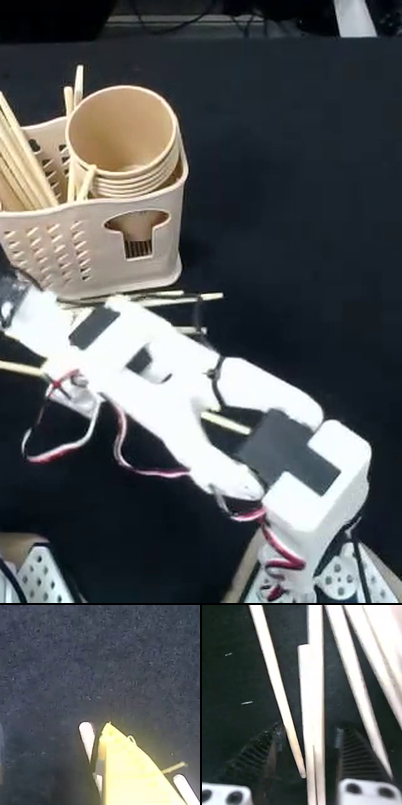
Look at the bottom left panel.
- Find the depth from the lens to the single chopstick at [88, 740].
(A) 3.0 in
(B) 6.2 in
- B
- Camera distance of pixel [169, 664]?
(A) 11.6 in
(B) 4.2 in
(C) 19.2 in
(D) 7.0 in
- D
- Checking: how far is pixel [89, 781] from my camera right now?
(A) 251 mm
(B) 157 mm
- B
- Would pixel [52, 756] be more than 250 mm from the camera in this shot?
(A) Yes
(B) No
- B
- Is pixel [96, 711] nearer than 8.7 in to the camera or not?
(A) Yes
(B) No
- A
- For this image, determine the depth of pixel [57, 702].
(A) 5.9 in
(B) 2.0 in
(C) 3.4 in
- A
